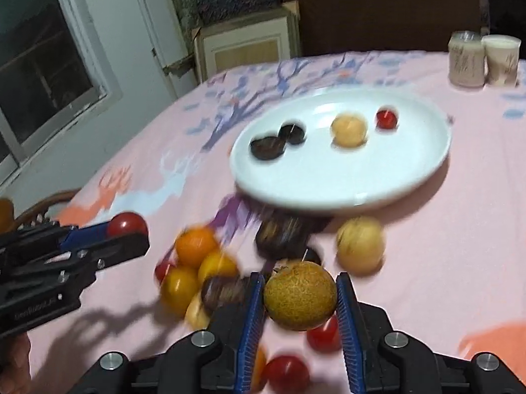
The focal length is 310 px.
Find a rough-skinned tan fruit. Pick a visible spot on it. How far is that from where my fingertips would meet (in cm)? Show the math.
Where the fingertips would meet: at (303, 289), depth ≈ 12.9 cm
Rough-skinned tan fruit: at (300, 296), depth ≈ 10.8 cm
Forward = object depth - fingertip depth = 10.8 - 12.9 = -2.1 cm
Right of the fingertips ≈ -0.1 cm
Down from the fingertips ≈ -0.3 cm
Straight-line distance = √(forward² + right² + down²) = √((-2.1)² + (-0.1)² + (-0.3)²) = 2.1 cm
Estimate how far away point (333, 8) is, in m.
1.19
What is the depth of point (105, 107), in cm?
122.1
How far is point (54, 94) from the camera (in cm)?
105.0
